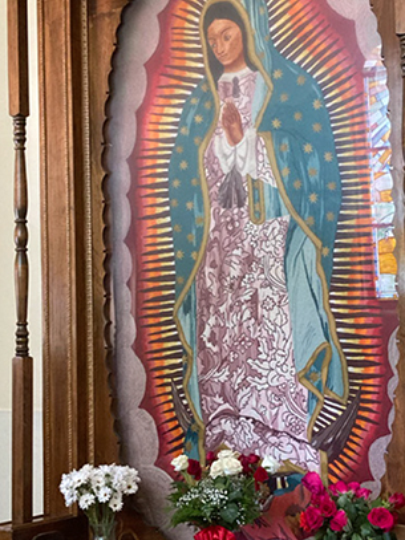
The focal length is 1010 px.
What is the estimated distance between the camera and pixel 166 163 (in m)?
4.14

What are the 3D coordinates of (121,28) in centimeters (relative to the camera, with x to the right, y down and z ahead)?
(-34, -101, 426)

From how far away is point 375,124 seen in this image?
365cm

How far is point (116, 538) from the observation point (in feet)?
13.2

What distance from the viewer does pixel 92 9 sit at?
171 inches

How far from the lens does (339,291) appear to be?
3702mm

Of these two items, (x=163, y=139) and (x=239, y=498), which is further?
(x=163, y=139)

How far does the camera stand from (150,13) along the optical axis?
13.8 feet

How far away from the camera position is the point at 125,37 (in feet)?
14.0

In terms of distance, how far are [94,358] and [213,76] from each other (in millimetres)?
1257

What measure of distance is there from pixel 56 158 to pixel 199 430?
1.29 m

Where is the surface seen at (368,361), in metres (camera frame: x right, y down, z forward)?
(0.59, 0.33, 3.61)

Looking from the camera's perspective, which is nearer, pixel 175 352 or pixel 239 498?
pixel 239 498

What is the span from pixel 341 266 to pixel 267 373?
1.65ft

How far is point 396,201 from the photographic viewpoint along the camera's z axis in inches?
141

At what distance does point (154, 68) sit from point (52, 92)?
0.47 metres

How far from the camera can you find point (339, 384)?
12.0ft

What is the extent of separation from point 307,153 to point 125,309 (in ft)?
3.34

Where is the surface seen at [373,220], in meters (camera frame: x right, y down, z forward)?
(0.62, -0.18, 3.64)

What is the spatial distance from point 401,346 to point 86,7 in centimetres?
201

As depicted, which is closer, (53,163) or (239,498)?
(239,498)
